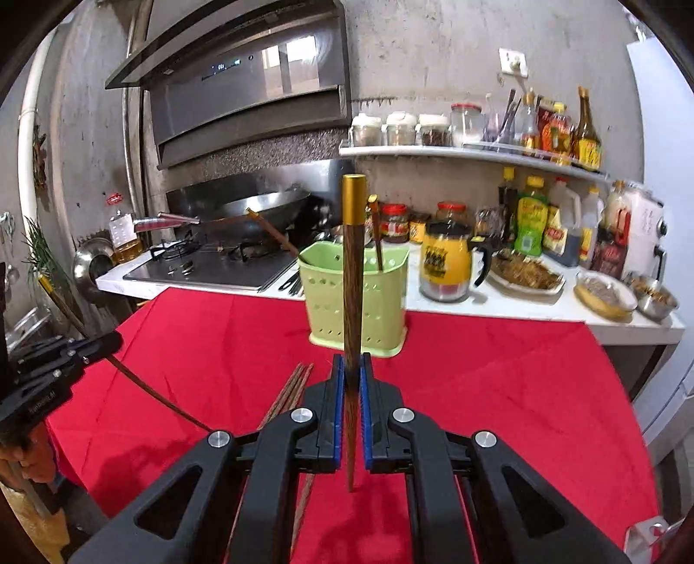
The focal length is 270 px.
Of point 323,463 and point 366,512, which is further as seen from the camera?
point 366,512

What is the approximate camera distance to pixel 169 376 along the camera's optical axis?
0.336m

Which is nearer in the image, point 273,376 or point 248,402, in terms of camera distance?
point 248,402

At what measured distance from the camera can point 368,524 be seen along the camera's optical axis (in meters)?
0.170

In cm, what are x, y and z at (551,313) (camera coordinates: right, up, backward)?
(39.4, -3.4, -41.4)

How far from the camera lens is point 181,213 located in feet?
3.365

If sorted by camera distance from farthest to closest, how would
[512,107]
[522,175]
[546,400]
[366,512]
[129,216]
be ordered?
[129,216], [522,175], [512,107], [546,400], [366,512]

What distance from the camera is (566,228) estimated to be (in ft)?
1.847

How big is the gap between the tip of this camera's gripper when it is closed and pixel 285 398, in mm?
215

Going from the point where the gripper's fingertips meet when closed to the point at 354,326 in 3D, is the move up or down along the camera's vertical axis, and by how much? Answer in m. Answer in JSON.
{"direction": "up", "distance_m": 0.026}

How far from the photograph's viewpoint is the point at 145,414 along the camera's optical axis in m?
0.267

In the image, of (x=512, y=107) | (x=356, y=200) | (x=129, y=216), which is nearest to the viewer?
(x=356, y=200)

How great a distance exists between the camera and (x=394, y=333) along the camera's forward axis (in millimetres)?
356

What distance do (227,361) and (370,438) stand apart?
0.364 metres

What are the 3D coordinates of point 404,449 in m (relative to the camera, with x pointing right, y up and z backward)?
(0.015, -0.041, -0.063)

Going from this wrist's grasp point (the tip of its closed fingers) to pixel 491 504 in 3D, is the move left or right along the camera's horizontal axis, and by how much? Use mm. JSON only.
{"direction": "right", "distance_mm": 29}

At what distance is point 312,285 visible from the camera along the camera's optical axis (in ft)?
1.147

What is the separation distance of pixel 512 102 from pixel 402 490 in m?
0.803

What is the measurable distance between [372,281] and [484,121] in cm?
58.8

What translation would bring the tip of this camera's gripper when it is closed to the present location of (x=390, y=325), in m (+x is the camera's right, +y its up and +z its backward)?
(0.052, -0.001, -0.216)

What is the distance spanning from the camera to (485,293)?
503mm

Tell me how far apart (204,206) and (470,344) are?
1105 millimetres

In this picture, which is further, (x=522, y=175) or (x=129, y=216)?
(x=129, y=216)

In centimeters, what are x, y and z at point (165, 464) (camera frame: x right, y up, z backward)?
(-21.5, -19.4, -20.7)

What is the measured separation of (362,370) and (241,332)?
1.245ft

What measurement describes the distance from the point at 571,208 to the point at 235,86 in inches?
44.77

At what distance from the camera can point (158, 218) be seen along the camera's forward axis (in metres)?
0.525
